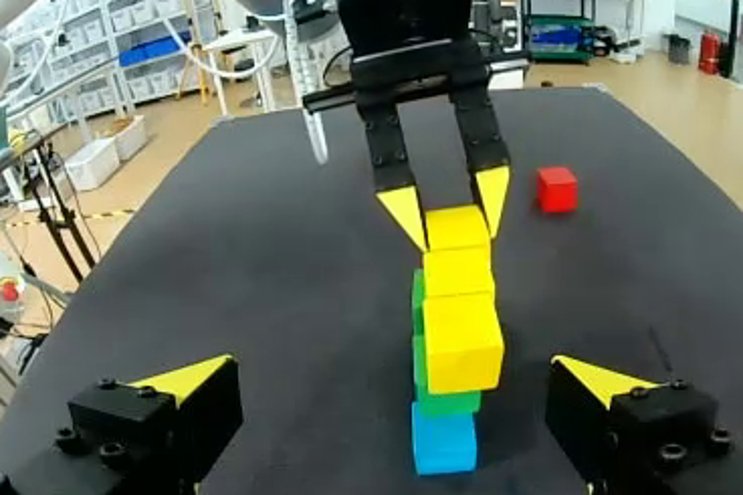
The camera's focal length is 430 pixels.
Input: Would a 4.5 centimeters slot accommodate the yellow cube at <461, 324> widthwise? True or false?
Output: True
